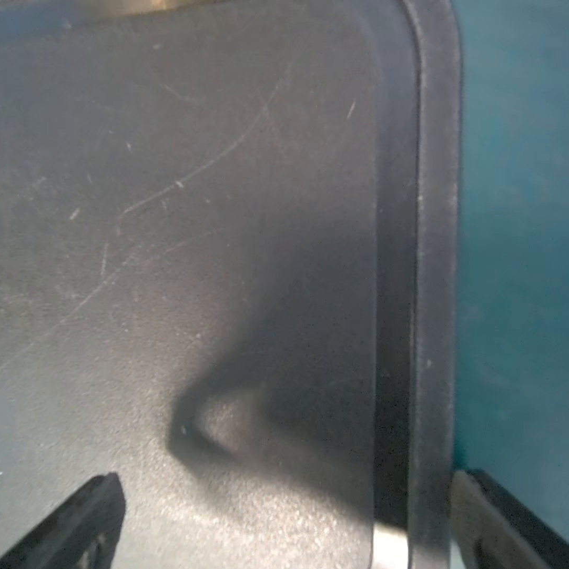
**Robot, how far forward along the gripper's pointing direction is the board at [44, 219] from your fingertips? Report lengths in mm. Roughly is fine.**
Around 50 mm to go.

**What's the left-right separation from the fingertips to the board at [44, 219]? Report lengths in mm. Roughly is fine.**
From here, 78 mm left.

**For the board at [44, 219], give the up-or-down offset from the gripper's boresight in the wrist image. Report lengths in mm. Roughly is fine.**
61 mm up in the wrist view.

